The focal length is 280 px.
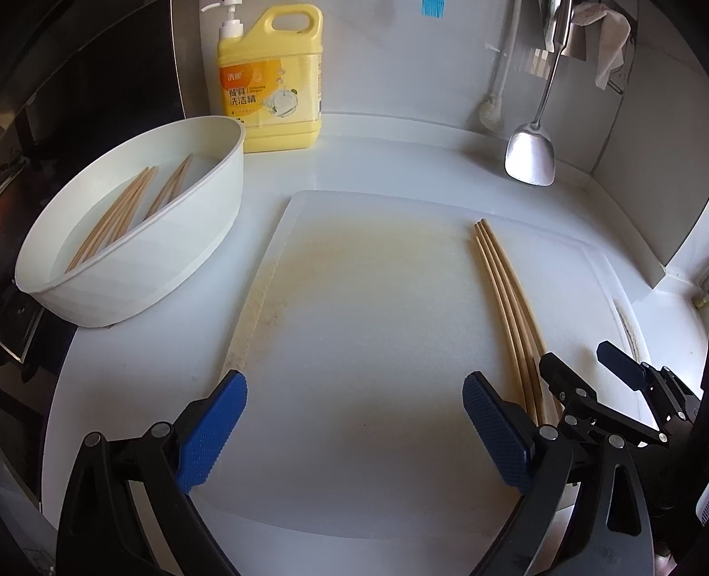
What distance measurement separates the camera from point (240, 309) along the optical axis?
0.188 meters

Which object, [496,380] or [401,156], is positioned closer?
[496,380]

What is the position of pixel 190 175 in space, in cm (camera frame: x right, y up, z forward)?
(-19.5, 13.5, 26.9)

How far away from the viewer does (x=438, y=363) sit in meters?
0.159

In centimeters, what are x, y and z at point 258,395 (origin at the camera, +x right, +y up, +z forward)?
(-5.4, -6.0, 14.2)

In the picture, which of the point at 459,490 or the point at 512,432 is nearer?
the point at 512,432

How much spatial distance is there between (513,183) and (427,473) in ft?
1.324

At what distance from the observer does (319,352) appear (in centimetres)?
16.1

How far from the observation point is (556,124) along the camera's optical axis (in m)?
0.336

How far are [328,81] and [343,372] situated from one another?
0.413m

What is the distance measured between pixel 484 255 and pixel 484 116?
0.979 ft

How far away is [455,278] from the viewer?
203 millimetres

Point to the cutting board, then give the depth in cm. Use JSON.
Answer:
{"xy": [378, 356], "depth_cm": 16.1}

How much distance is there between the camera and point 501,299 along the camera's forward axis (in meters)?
0.188

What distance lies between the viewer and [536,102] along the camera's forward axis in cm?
31.4

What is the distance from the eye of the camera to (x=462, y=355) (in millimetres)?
163

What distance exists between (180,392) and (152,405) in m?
0.025

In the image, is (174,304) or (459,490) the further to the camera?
(174,304)
